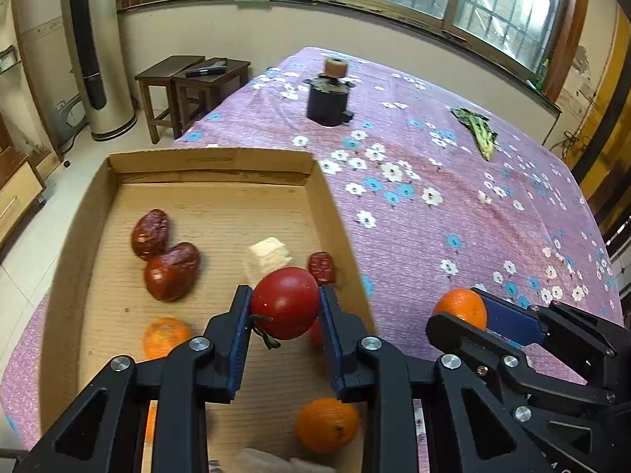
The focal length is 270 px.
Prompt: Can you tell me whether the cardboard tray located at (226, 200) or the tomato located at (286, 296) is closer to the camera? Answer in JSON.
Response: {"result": "tomato"}

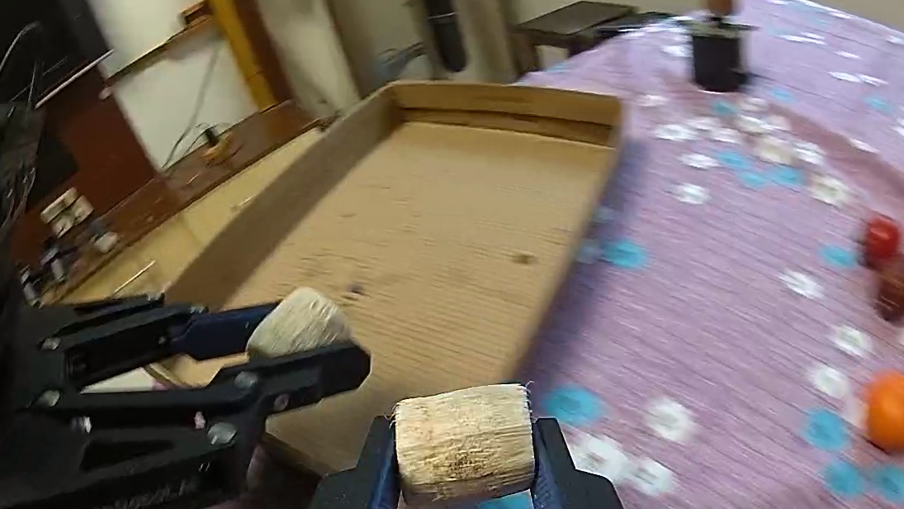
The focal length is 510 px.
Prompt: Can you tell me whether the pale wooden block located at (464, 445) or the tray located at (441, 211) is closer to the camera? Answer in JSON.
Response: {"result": "pale wooden block"}

